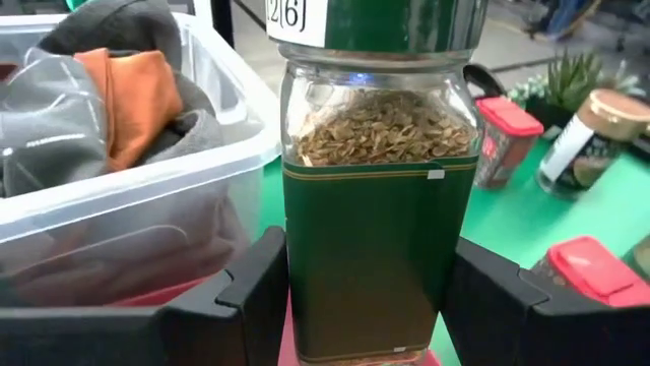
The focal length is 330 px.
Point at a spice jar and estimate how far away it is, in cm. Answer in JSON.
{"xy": [610, 120], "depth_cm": 32.4}
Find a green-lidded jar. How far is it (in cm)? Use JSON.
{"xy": [382, 126], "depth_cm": 6.3}
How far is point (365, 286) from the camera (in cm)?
8.0
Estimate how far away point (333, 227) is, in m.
0.07
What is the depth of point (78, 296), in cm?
16.6
